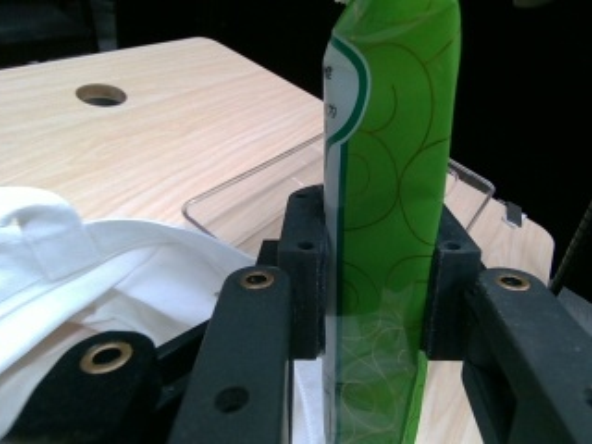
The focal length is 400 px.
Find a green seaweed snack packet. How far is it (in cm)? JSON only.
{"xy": [393, 50], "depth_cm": 6.7}
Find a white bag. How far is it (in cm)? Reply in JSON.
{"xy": [56, 280], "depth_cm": 19.4}
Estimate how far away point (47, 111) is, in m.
0.391
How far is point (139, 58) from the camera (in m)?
0.520
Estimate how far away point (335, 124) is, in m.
0.074
